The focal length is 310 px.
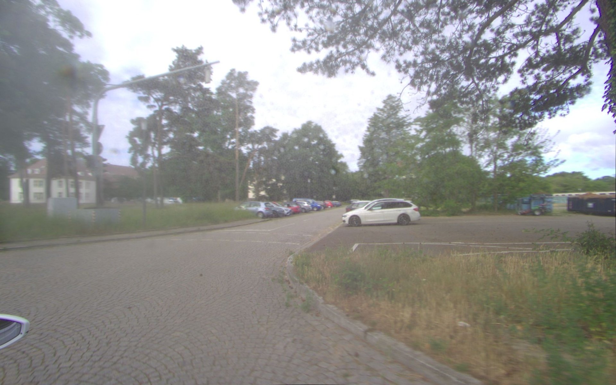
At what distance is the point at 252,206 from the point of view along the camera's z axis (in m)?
27.5

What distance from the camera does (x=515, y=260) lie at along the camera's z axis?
6.32 metres

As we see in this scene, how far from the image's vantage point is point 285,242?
1175 cm

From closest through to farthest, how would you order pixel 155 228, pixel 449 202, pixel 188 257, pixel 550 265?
pixel 550 265 → pixel 188 257 → pixel 155 228 → pixel 449 202

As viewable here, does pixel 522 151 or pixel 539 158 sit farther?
pixel 522 151

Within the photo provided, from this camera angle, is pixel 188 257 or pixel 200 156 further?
pixel 200 156

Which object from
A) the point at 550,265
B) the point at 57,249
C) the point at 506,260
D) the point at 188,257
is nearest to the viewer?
the point at 550,265

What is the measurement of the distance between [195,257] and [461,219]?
18810mm

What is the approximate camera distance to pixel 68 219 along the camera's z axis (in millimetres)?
13525

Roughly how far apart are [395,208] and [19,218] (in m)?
17.5

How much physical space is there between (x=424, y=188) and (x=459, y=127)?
801 cm

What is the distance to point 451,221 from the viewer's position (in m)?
20.3

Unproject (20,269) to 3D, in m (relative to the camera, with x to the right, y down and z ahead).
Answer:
(-6.40, 1.51, 7.00)

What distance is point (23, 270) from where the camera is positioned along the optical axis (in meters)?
6.73

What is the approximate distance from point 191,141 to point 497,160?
84.2ft

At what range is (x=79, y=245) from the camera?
10.8 m

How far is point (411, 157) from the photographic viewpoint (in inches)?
1024

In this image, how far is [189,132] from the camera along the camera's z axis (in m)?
30.1

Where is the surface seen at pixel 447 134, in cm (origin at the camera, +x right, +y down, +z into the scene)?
(1123, -491, 2539)

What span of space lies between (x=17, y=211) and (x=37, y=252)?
792 centimetres

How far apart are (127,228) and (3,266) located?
7.63 metres

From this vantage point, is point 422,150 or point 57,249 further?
point 422,150

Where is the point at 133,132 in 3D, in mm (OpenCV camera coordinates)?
(-16385, -5891, 29469)
